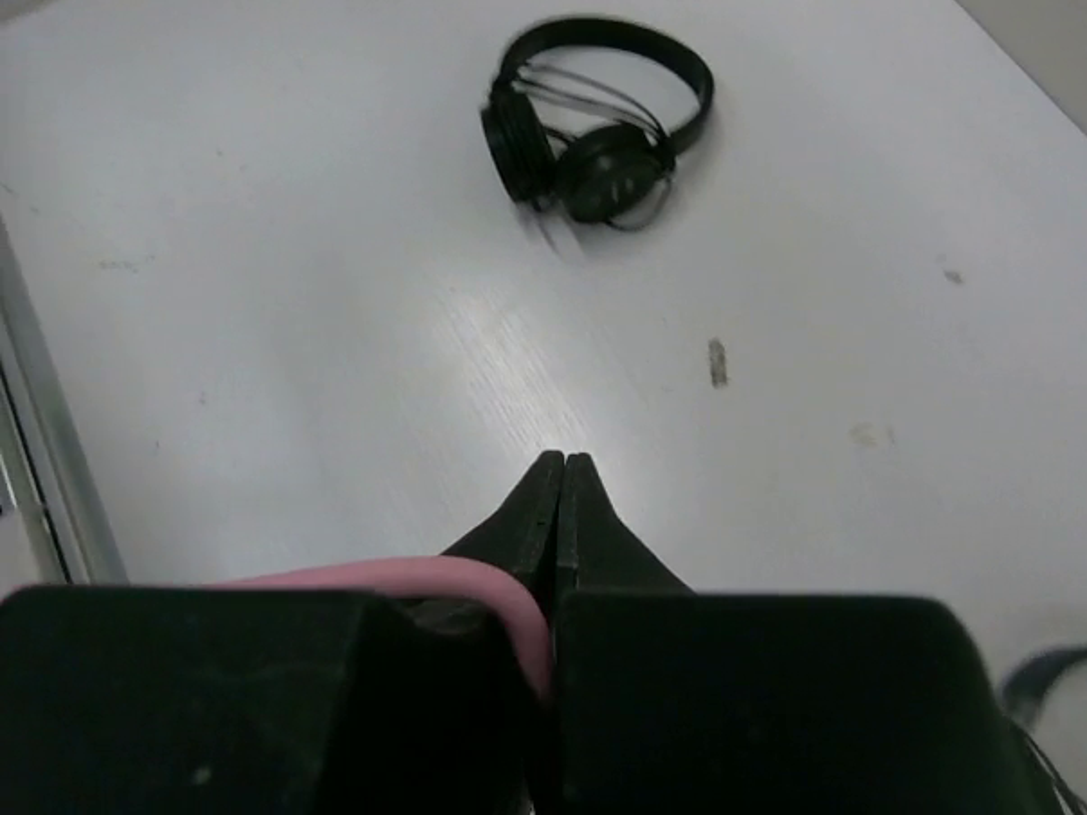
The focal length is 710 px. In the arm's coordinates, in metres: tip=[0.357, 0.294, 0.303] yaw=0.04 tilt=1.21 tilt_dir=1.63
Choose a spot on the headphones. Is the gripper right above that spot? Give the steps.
Headphones: pixel (610, 166)
Spot straight below the gripper: (607, 572)
Error right in the picture ≈ 0.002 m
Error up in the picture ≈ 0.232 m
Picture right, in the arm's axes = (cos(yaw), sin(yaw)) = (cos(0.04), sin(0.04)) = (0.999, 0.040)
Picture up, in the arm's axes = (-sin(yaw), cos(yaw)) = (-0.040, 0.999)
Move = error right × picture right + error up × picture up = 0.002 × (0.999, 0.040) + 0.232 × (-0.040, 0.999) = (-0.007, 0.232) m
Goal = tip + move = (0.357, 0.294) + (-0.007, 0.232) = (0.350, 0.526) m
Length of the move = √((-0.007)² + 0.232²) = 0.232 m
Lined up (within 0.02 m)? 0.232 ≥ 0.02, so no
